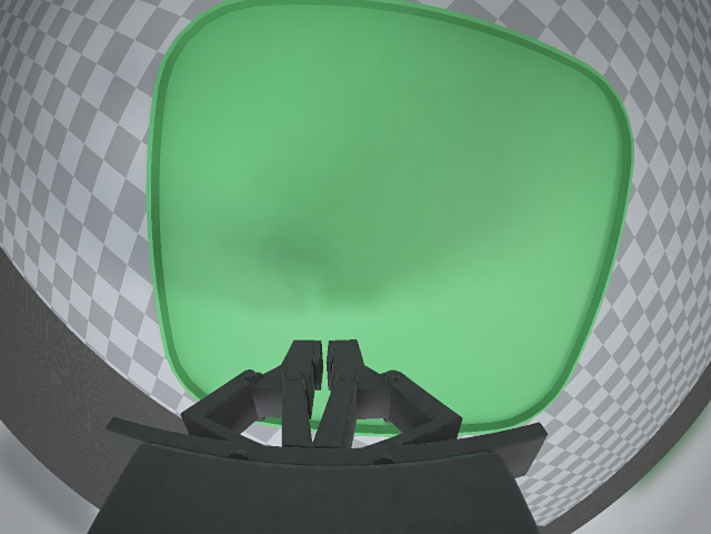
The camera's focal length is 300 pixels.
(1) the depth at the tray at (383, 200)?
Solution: 5.2 inches
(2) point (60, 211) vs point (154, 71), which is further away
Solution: Point (60, 211)
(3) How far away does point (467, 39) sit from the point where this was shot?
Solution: 4.3 inches
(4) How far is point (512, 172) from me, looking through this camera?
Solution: 5.1 inches
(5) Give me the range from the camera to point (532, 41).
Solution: 3.9 inches
